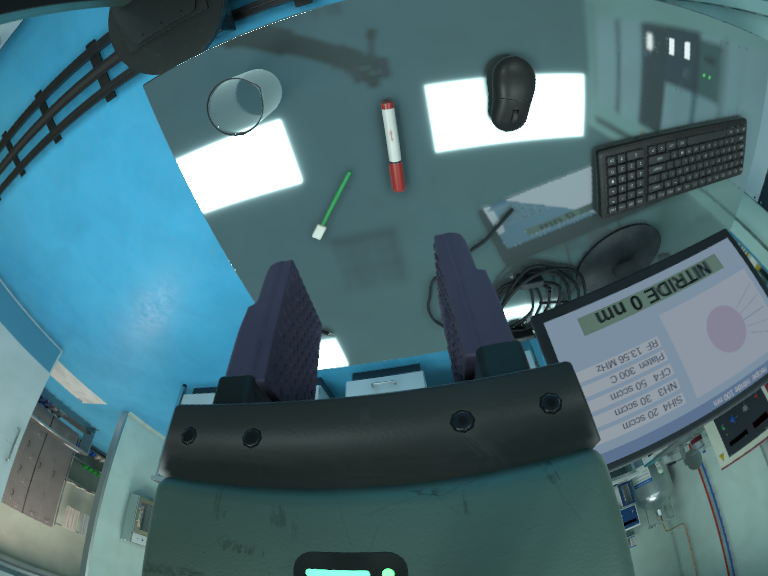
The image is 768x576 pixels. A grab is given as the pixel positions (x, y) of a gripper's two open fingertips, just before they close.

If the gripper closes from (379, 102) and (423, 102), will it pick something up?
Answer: No

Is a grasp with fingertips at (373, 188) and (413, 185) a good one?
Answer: No

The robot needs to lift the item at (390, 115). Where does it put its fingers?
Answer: [[379, 147], [407, 144]]

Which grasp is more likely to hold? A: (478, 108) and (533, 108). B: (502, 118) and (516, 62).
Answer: A

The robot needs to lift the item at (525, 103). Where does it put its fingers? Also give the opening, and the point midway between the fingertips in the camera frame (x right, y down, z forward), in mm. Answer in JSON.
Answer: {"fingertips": [[480, 92], [537, 90]], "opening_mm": 86, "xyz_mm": [172, -269, 388]}

